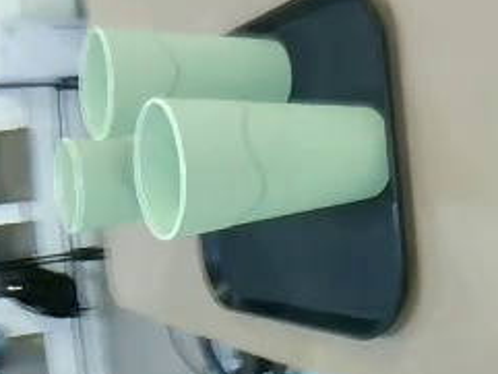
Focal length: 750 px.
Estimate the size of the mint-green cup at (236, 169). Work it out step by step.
True span ≈ 16.9 cm
Opposite edges: (135, 169), (387, 169)
Apparent span = 387 − 135 = 252 px
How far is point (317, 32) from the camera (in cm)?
57.1
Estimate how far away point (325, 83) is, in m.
0.568
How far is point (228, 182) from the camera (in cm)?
43.1
